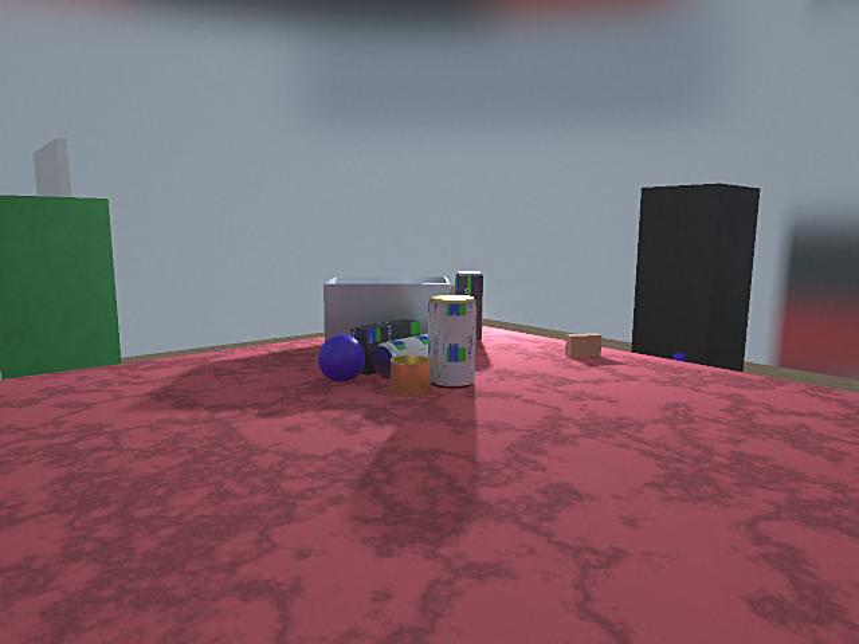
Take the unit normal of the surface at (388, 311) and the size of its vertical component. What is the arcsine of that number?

roughly 0°

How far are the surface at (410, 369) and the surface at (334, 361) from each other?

roughly 0.114 m

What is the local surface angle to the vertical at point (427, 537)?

roughly 90°

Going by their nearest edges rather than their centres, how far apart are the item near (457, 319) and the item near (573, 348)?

roughly 0.229 m

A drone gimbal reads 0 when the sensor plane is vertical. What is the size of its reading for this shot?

roughly 9°

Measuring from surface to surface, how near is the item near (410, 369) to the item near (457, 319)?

roughly 0.011 m

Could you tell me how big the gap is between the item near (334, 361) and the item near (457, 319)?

roughly 0.090 m

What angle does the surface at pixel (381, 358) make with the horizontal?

roughly 90°

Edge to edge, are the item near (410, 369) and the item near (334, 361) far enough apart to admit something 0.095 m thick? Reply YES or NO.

NO

